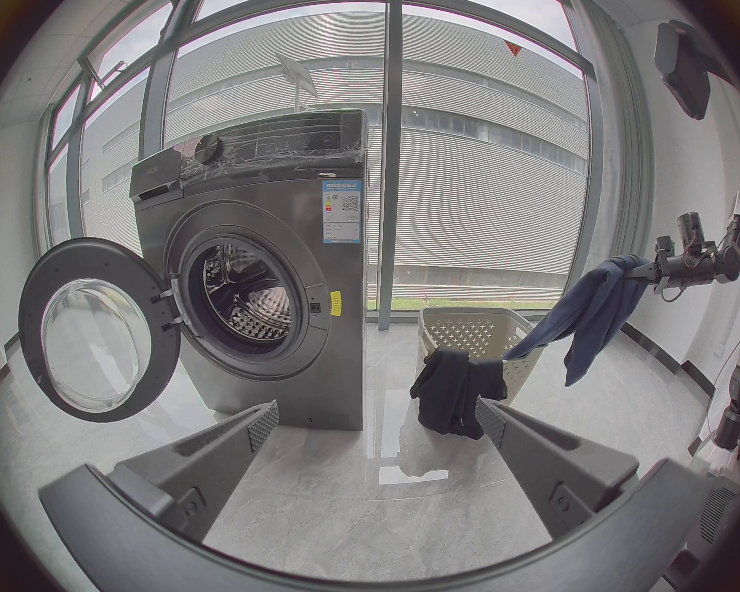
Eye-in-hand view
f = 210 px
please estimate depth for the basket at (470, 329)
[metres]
0.731 metres

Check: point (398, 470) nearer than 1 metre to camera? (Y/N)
Y

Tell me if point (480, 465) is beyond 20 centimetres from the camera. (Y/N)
Y

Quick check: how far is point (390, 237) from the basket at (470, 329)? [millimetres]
557 millimetres

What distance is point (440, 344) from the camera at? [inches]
29.8 inches

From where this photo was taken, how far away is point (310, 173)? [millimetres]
321 millimetres

